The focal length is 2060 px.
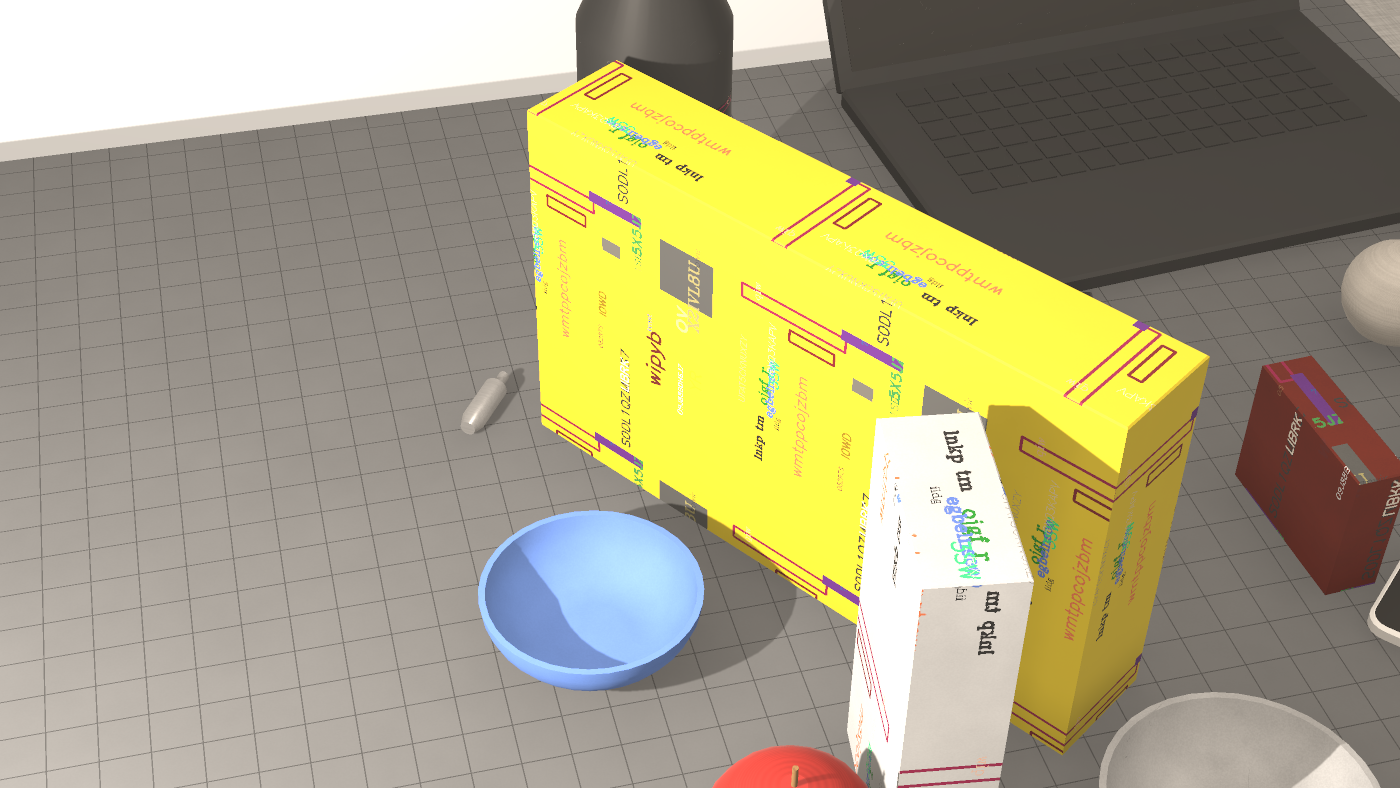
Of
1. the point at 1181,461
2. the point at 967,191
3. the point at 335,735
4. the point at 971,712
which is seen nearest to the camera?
the point at 971,712

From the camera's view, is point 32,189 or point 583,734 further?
point 32,189

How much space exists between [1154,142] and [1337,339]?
183 mm

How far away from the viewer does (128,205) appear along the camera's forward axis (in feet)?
3.874

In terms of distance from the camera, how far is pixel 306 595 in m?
0.951

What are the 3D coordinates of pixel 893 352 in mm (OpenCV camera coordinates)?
(78, -17, 830)

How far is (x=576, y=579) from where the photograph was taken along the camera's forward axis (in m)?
0.951

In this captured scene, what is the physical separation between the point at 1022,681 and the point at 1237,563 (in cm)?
15.8

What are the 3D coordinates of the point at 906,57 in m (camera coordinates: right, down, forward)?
(0.128, -0.208, 1.271)

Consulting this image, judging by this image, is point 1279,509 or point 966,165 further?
point 966,165

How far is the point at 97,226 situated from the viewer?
3.822 feet

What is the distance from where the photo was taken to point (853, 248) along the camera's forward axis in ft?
2.768

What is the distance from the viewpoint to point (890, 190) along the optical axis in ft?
3.947

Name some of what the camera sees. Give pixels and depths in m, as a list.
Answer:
- laptop (1119, 127): 1.235 m

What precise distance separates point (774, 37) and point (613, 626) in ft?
1.999

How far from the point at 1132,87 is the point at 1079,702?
52.1cm

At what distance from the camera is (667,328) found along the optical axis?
0.928m

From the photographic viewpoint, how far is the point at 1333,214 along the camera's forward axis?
1.171 meters
